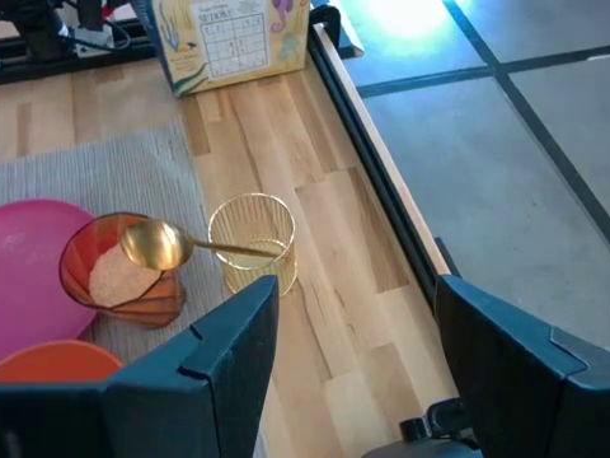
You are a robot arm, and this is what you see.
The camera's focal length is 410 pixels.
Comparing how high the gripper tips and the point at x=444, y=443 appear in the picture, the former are higher.
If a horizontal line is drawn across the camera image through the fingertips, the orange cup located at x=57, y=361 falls below it.
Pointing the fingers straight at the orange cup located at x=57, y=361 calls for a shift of 25.0 cm left and 18.1 cm down.
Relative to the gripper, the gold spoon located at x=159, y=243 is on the left.
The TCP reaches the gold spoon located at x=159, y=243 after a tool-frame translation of 13.9 cm left, 6.4 cm down and 19.3 cm forward.
